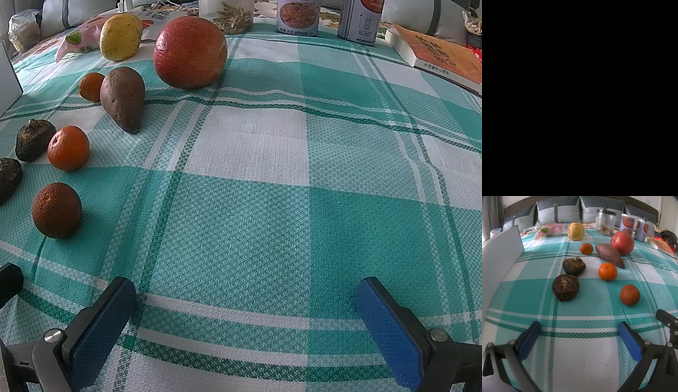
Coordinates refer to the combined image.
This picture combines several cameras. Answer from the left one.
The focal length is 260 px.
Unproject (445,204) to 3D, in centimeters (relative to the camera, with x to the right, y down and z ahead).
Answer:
(13.5, 0.4, 13.2)

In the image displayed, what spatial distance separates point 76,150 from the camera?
0.481 feet

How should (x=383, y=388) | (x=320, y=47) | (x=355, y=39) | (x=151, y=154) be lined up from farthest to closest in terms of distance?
(x=355, y=39) → (x=320, y=47) → (x=151, y=154) → (x=383, y=388)

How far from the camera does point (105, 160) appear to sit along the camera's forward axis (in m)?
0.159

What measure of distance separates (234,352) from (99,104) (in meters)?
0.234

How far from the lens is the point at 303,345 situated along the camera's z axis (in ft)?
0.299

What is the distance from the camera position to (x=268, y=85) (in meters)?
0.214

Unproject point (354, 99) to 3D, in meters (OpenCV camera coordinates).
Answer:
(0.100, -0.086, 0.203)

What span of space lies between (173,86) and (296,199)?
0.146m

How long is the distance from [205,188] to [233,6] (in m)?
0.314

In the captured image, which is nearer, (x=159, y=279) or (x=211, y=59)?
(x=159, y=279)

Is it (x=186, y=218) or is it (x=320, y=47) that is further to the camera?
(x=320, y=47)

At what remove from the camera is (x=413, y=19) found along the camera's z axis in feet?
2.465

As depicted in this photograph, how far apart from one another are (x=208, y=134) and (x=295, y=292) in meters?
0.115

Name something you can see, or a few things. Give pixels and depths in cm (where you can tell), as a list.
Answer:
- book (447, 61)
- red fruit (190, 52): 17.4 cm

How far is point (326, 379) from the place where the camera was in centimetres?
8.1

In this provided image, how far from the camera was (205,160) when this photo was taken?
0.155m

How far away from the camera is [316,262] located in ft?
0.374
